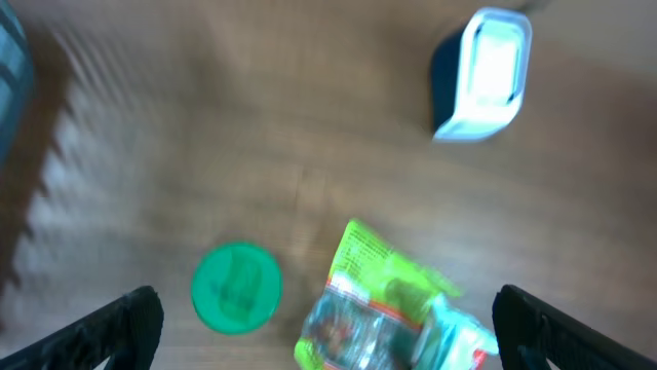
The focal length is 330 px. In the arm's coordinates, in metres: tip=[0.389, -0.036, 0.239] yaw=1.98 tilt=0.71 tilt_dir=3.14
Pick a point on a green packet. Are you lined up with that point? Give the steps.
Green packet: pixel (377, 283)
Spot straight below the gripper: (255, 268)
Gap right in the picture ≈ 0.133 m
Gap up in the picture ≈ -0.020 m
Picture right, in the arm's axes = (cos(yaw), sin(yaw)) = (cos(1.98), sin(1.98)) = (-0.398, 0.917)
Picture up, in the arm's axes = (-sin(yaw), cos(yaw)) = (-0.917, -0.398)
Move = gap right · picture right + gap up · picture up = 0.133 · (-0.398, 0.917) + (-0.020) · (-0.917, -0.398) = (-0.035, 0.130) m
Goal = tip + move = (0.389, -0.036) + (-0.035, 0.130) = (0.354, 0.094) m
Distance to move = √((-0.035)² + 0.130²) = 0.135 m
Lined up (within 0.02 m)? 0.135 ≥ 0.02, so no
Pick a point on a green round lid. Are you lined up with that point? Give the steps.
Green round lid: pixel (238, 279)
Spot straight below the gripper: (255, 268)
Gap right in the picture ≈ -0.012 m
Gap up in the picture ≈ -0.007 m
Picture right, in the arm's axes = (cos(yaw), sin(yaw)) = (cos(1.98), sin(1.98)) = (-0.398, 0.917)
Picture up, in the arm's axes = (-sin(yaw), cos(yaw)) = (-0.917, -0.398)
Move = gap right · picture right + gap up · picture up = -0.012 · (-0.398, 0.917) + (-0.007) · (-0.917, -0.398) = (0.011, -0.008) m
Goal = tip + move = (0.389, -0.036) + (0.011, -0.008) = (0.400, -0.044) m
Distance to move = √(0.011² + (-0.008)²) = 0.014 m
Lined up (within 0.02 m)? 0.014 < 0.02, so yes
